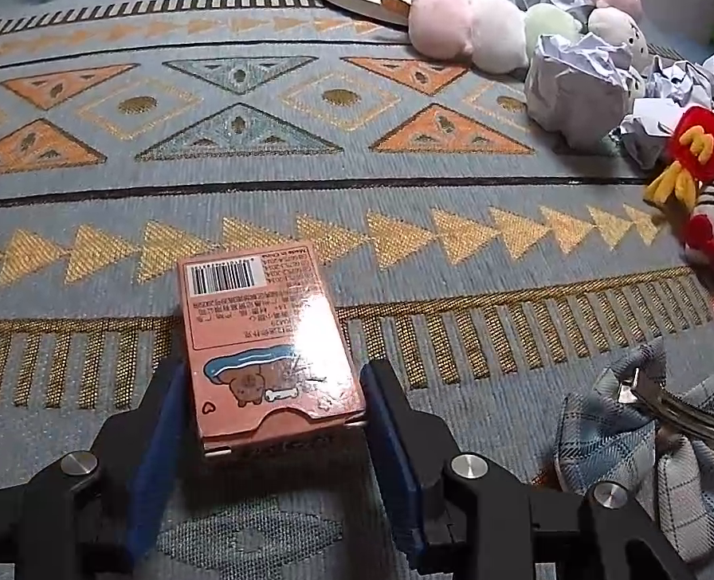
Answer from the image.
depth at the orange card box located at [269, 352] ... 11.6 cm.
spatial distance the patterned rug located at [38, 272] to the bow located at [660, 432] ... 21.0 cm.
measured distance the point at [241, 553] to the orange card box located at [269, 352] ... 5.1 cm.
